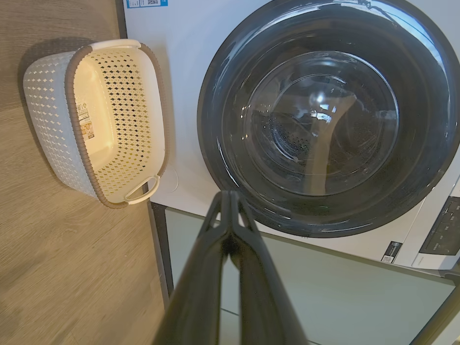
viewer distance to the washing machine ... 49 centimeters
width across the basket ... 25 centimeters
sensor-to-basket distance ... 55 centimeters
